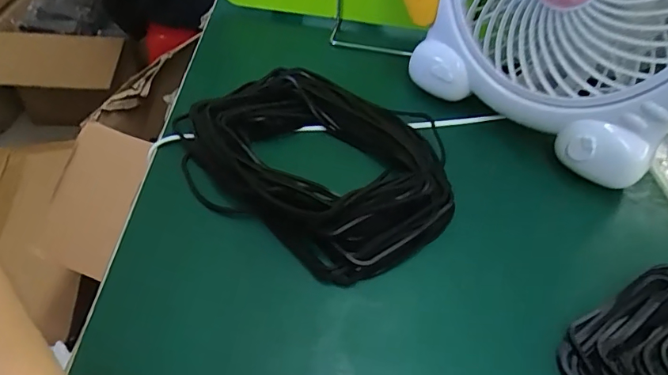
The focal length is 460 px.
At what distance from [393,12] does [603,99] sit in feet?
0.955

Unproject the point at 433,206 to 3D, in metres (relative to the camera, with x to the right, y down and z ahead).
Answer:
(0.067, 0.013, 0.313)

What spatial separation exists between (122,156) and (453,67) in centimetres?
49.0

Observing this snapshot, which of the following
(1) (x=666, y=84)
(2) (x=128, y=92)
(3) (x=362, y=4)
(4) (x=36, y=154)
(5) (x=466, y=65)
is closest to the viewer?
(1) (x=666, y=84)

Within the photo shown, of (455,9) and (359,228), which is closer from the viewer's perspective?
(359,228)

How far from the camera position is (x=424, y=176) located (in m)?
0.321

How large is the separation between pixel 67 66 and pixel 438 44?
51.29 inches

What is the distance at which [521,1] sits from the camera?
32.7 cm

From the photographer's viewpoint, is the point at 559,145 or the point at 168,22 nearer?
the point at 559,145

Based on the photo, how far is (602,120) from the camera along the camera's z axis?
12.47 inches

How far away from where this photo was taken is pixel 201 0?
4.061 ft

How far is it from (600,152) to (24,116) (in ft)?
5.992

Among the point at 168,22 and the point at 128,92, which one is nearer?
the point at 128,92

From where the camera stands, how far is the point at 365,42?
487mm

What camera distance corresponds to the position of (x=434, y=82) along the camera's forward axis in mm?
398

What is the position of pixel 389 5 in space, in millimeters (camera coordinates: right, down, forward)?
(63, -207, 528)

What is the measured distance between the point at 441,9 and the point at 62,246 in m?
0.674

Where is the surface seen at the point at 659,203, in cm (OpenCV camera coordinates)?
(23.5, 1.2, 33.5)

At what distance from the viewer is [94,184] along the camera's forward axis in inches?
27.60

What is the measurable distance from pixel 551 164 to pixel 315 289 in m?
0.210

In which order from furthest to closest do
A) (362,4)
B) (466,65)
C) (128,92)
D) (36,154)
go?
(36,154), (128,92), (362,4), (466,65)

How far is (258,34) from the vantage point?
1.814 feet

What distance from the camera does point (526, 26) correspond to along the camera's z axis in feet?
1.132
